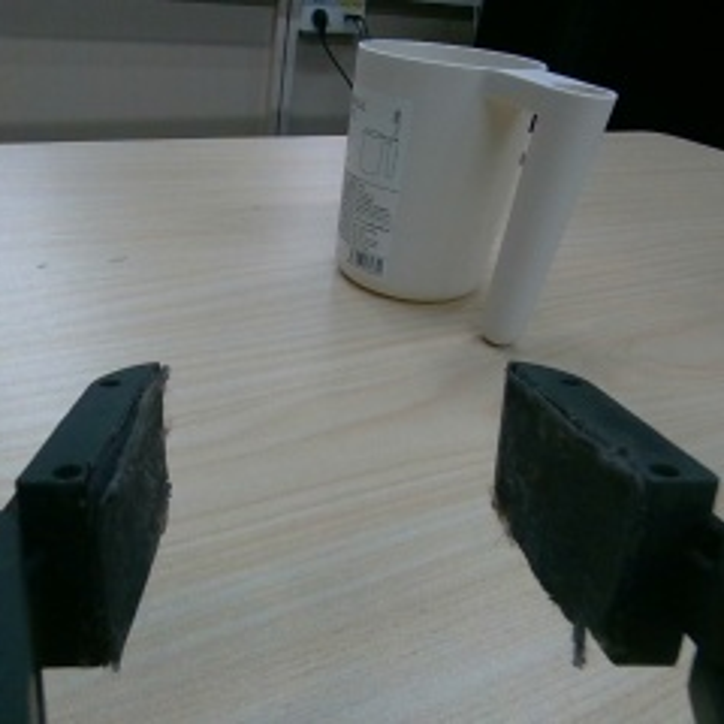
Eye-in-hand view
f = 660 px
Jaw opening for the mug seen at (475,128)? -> 9.0 cm
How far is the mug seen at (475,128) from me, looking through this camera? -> 23.5 cm
